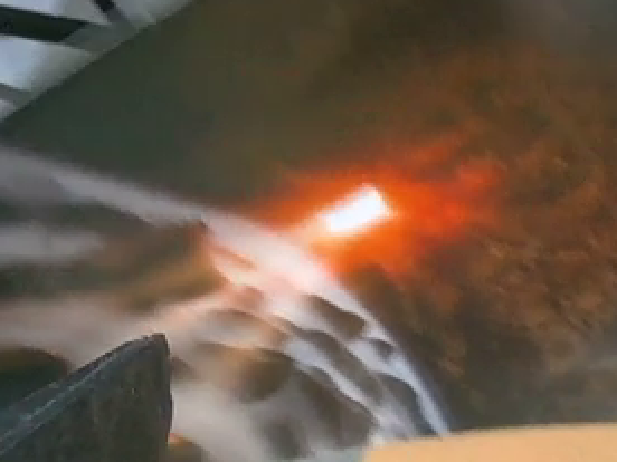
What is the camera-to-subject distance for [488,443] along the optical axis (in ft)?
1.385

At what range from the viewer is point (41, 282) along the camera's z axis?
228mm

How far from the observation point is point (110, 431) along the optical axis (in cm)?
12.7

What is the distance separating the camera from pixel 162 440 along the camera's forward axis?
0.493 feet

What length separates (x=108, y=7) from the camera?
64.1 cm

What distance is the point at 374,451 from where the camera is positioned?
47.0 cm

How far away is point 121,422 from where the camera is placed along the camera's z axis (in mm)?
131
